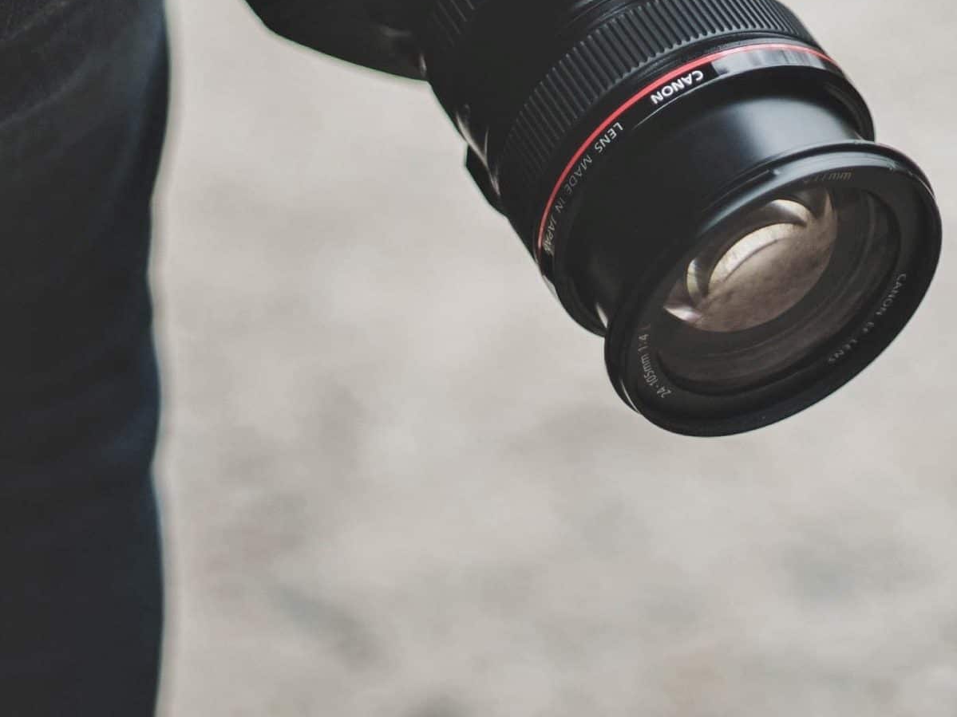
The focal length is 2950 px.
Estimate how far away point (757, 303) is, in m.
0.752
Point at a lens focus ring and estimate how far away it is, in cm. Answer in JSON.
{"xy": [623, 61], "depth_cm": 73.9}
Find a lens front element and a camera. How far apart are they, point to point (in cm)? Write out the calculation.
Lens front element: at (774, 289), depth ≈ 75.2 cm
Camera: at (589, 11), depth ≈ 75.3 cm
Offset in the image plane ≈ 8.5 cm
Depth offset = 75.3 − 75.2 = 0.1 cm
Straight-line distance = √(offset in the image plane² + depth offset²) = √(8.5² + 0.1²) = 8.5 cm
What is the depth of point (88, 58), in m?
0.743
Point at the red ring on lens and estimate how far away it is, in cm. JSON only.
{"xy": [646, 94], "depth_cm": 72.9}
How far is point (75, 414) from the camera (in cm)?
79.0
